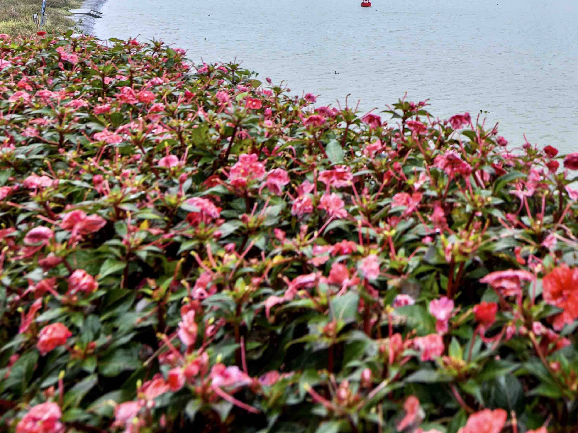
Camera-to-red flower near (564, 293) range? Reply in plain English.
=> Somewhere near 86 cm.
